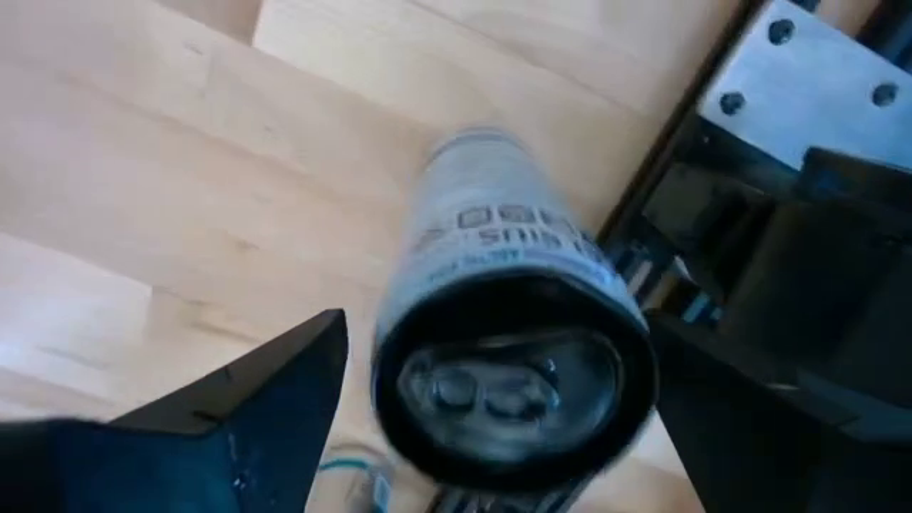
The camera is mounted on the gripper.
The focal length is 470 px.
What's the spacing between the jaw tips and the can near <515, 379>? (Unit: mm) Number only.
24
